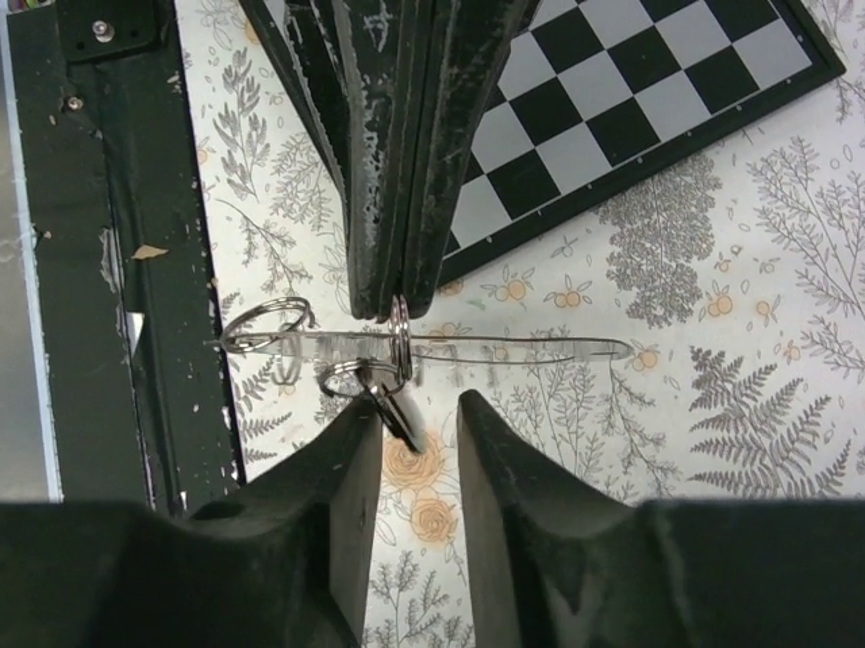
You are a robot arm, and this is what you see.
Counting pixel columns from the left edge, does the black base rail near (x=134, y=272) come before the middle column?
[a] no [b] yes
b
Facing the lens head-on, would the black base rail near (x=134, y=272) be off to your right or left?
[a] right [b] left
a
